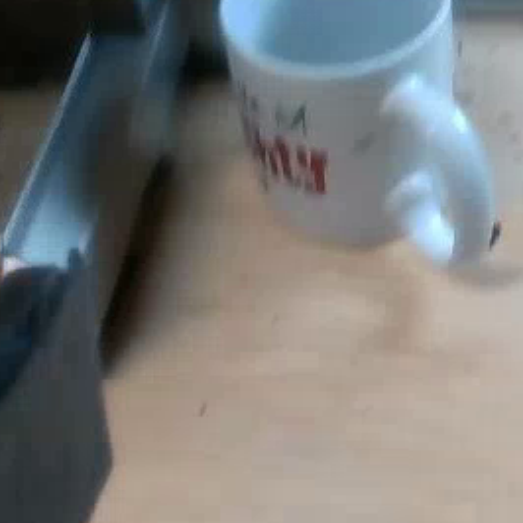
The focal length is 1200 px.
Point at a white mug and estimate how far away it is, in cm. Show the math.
Location: (335, 16)
Edges: (242, 128), (451, 84)
Apparent span = √((451 - 242)² + (128 - 84)²) = 214 px
Actual span ≈ 7.5 cm
Distance from the camera = focal length · actual span / apparent span = 1200 · 7.5 / 214 = 42.1 cm
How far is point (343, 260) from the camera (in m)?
0.444
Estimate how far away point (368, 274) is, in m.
0.438
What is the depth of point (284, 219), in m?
0.450
